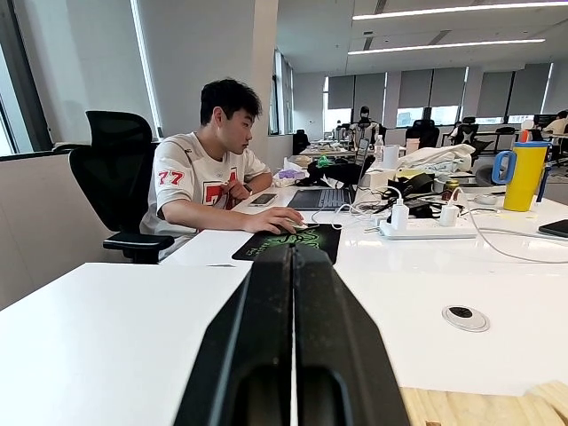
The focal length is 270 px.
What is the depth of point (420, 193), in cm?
111.3
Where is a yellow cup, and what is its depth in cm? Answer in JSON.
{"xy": [527, 157], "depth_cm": 78.5}
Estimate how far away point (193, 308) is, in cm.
44.2
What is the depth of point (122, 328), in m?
0.401
